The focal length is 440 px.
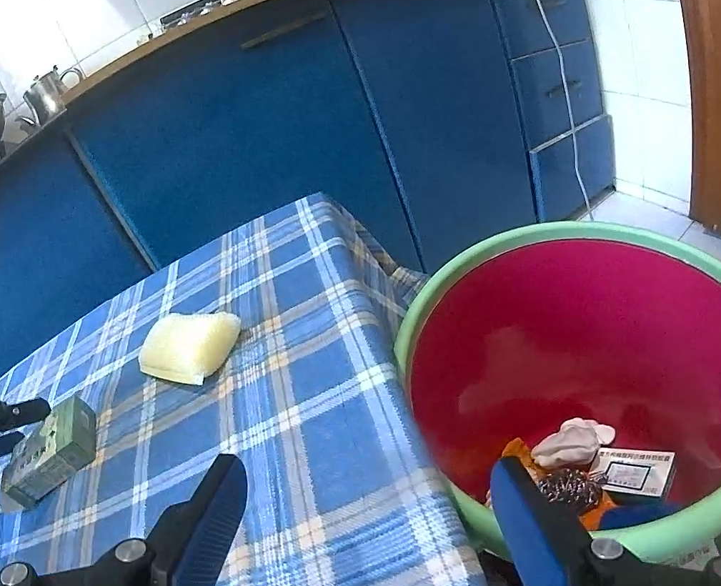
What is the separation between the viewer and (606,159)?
3.813 ft

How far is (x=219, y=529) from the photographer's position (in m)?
0.086

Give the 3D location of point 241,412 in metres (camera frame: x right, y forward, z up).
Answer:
(-0.068, 0.236, -0.067)

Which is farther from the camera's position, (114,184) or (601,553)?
(114,184)

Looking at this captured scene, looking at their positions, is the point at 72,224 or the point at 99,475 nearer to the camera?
the point at 99,475

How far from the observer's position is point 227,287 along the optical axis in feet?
1.182

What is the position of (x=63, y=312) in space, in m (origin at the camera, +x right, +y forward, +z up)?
(-0.488, 0.601, -0.017)

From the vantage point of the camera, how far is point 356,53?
69.6 cm

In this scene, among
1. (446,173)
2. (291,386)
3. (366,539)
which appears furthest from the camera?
(446,173)

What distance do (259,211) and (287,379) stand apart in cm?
53.3

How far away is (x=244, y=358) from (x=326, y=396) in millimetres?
78

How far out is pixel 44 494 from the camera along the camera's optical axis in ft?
0.787

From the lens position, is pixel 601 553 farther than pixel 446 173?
No

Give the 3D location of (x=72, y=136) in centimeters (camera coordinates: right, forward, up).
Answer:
(-42.4, 52.1, 24.6)

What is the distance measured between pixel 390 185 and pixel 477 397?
1.877ft

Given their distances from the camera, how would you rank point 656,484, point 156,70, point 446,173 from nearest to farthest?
point 656,484, point 156,70, point 446,173

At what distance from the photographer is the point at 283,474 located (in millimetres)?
193

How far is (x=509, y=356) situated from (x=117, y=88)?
62.6cm

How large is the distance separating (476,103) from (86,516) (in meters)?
0.952

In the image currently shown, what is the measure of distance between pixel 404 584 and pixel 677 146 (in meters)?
1.325

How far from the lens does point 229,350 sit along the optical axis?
280 mm

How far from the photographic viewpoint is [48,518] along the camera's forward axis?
22.3 cm

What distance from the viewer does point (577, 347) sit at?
34.8 cm
